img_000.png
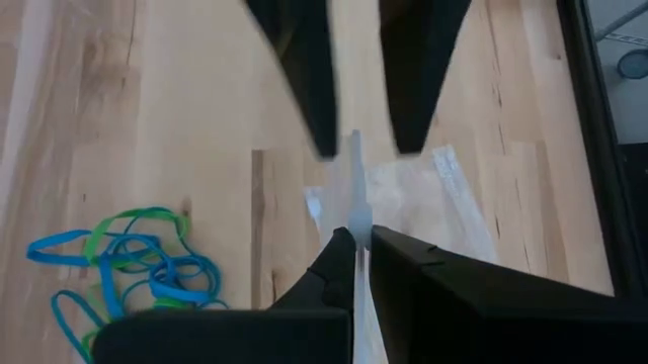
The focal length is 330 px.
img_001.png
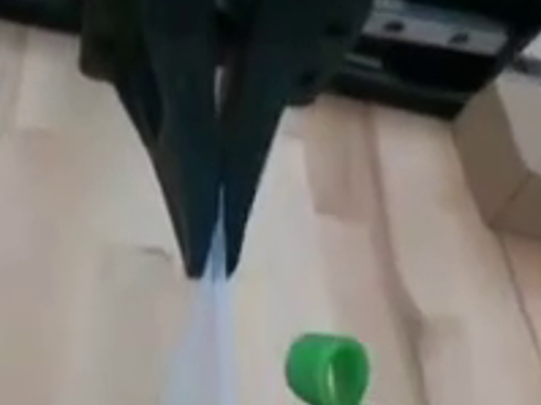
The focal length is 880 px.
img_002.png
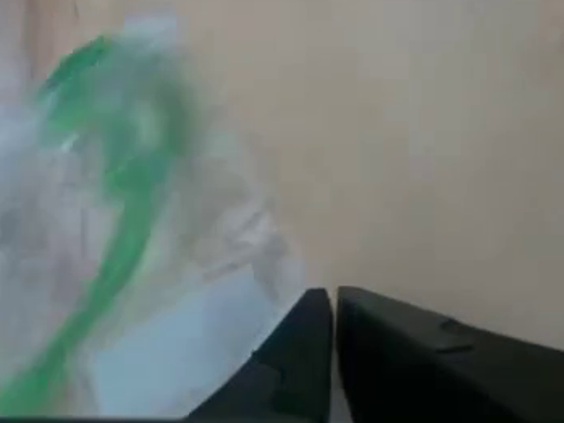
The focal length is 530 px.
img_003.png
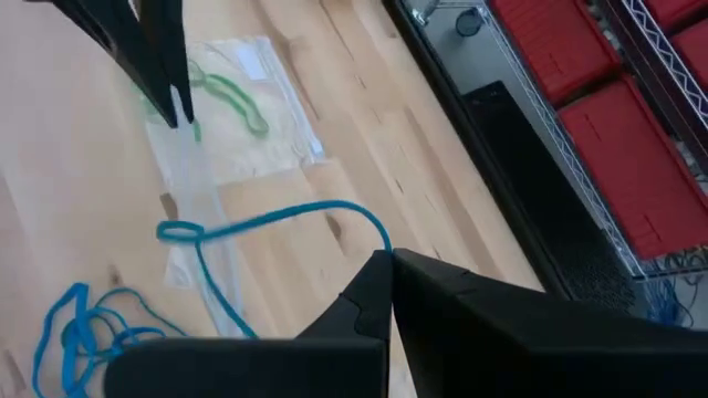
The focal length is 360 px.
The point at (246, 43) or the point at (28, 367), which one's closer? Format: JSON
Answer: {"result": "point at (28, 367)"}
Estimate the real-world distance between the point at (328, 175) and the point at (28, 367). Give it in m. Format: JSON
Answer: {"result_m": 0.273}
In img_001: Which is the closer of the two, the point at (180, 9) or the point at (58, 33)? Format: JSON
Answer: {"result": "point at (180, 9)"}
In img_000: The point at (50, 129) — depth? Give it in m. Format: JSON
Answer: {"result_m": 0.246}
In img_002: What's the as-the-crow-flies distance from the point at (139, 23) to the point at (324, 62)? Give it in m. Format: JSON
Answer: {"result_m": 0.076}
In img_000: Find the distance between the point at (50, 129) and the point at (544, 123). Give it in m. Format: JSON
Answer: {"result_m": 0.460}
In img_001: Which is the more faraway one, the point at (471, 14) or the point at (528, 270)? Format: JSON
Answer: {"result": "point at (528, 270)"}
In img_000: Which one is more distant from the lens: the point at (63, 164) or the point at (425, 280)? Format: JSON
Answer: {"result": "point at (63, 164)"}
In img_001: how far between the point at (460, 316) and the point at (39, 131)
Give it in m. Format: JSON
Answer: {"result_m": 0.262}
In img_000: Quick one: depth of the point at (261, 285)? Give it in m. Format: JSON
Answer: {"result_m": 0.257}
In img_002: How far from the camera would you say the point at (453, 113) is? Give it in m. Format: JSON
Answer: {"result_m": 0.119}
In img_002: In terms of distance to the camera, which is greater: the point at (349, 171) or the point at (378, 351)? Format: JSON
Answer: {"result": "point at (349, 171)"}
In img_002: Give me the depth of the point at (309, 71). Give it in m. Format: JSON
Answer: {"result_m": 0.141}
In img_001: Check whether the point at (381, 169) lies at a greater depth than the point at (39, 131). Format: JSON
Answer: {"result": true}
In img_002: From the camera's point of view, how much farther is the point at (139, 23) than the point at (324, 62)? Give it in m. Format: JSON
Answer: {"result_m": 0.040}
